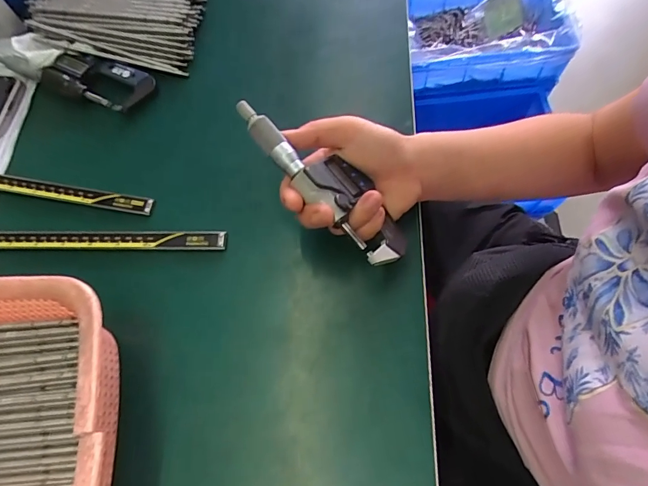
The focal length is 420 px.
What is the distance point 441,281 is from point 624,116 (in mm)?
233

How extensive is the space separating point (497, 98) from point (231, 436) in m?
0.957

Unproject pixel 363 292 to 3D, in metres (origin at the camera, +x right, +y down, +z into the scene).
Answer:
(0.031, 0.039, 0.326)

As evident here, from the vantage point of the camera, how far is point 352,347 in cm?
31.4

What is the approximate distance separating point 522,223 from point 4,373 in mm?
563

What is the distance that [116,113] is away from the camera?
41.3 centimetres

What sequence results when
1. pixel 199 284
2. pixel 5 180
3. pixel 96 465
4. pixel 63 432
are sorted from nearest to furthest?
pixel 96 465
pixel 63 432
pixel 199 284
pixel 5 180

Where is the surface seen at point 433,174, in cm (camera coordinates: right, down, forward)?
(8.7, -5.4, 33.0)

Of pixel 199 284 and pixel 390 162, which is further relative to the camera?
pixel 199 284

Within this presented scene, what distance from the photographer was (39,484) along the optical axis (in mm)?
284

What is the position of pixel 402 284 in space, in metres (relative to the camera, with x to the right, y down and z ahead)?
(0.062, 0.032, 0.327)

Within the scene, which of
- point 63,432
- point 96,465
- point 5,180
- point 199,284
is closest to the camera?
point 96,465

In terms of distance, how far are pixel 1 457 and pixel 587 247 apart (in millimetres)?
431

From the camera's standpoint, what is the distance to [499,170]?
0.360 m

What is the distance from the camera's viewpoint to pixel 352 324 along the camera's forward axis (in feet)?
1.047

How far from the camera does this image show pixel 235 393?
1.030ft

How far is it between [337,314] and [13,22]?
454 millimetres

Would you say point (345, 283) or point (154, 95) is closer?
point (345, 283)

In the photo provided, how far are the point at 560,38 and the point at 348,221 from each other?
869 millimetres

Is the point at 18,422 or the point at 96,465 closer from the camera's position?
the point at 96,465

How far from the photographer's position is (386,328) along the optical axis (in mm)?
317

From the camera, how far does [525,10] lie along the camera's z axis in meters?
1.001

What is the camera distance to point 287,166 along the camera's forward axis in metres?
0.297
